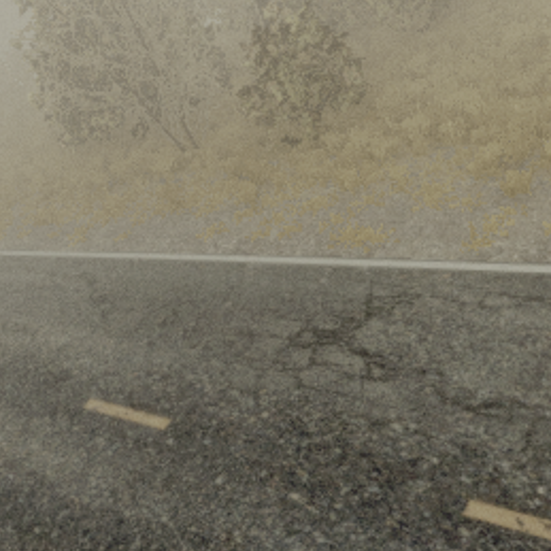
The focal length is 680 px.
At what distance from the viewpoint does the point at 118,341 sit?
11.1 meters

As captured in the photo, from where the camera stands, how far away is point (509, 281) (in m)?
8.97

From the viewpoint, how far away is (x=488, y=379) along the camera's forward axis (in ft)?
25.3

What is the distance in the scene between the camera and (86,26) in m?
18.7

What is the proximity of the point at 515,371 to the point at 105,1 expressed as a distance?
13448mm

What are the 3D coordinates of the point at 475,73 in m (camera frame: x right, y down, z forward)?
(3.89, -3.99, 14.13)

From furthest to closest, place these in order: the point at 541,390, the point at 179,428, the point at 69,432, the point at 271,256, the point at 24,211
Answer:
the point at 24,211
the point at 271,256
the point at 69,432
the point at 179,428
the point at 541,390

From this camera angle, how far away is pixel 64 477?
8.95m

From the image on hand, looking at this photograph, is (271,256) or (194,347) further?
(271,256)

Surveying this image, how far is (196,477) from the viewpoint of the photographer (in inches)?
318

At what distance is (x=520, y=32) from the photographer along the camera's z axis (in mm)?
14274

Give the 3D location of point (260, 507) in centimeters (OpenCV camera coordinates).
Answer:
(-19, 255, 740)

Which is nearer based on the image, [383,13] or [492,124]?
[492,124]

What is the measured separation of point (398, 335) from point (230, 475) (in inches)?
109

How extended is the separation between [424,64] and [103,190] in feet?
26.8

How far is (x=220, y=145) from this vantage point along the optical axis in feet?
54.2

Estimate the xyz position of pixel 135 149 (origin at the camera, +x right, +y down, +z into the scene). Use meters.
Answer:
(-3.86, -3.37, 18.23)

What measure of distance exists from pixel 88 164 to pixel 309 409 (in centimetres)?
1231

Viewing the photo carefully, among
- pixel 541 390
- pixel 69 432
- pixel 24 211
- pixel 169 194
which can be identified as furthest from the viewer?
pixel 24 211

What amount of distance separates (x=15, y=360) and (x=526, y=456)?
8756 millimetres

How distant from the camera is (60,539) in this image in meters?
8.11

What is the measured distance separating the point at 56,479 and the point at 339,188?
285 inches

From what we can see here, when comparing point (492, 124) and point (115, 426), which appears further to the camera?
point (492, 124)
